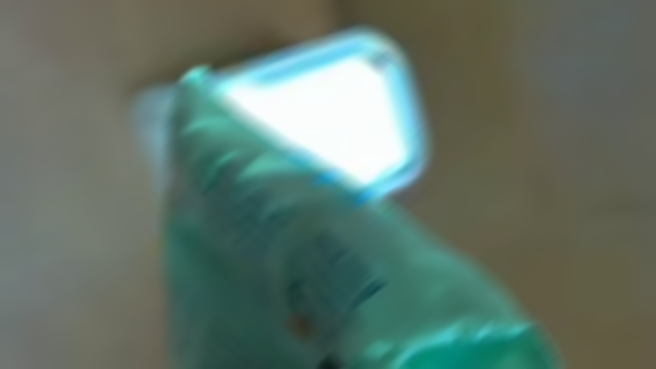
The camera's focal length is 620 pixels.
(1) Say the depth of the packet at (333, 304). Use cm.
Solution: Looks like 8.8 centimetres.
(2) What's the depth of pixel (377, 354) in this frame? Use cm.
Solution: It's 7.8 centimetres away.
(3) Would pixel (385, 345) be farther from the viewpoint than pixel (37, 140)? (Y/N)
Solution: N
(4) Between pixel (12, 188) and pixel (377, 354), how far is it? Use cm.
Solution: Close to 25.8 centimetres.
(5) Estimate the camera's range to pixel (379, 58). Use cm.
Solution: That's 33.0 centimetres.
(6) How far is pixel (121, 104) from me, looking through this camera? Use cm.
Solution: About 32.2 centimetres.
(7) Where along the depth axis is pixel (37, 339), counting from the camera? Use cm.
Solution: It's roughly 29.9 centimetres from the lens.
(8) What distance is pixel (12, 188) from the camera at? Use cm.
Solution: Its depth is about 28.9 centimetres.
